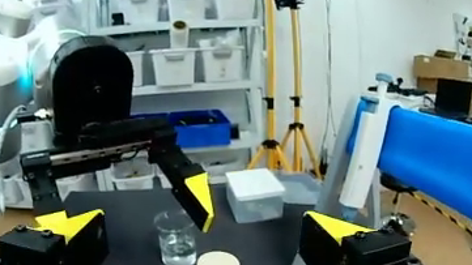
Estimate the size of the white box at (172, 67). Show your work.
True size ~ 24.8 cm
Edges: (154, 67), (194, 67)
Apparent size = 194 - 154 = 40 px
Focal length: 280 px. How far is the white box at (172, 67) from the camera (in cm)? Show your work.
Depth = focal length * true size / apparent size = 280 * 24.8 / 40 = 173.6 cm
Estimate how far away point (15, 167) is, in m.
2.015
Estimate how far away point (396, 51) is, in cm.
251.1
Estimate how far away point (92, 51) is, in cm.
18.5
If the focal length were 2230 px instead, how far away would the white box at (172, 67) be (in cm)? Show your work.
Depth = focal length * true size / apparent size = 2230 * 24.8 / 40 = 1382.6 cm
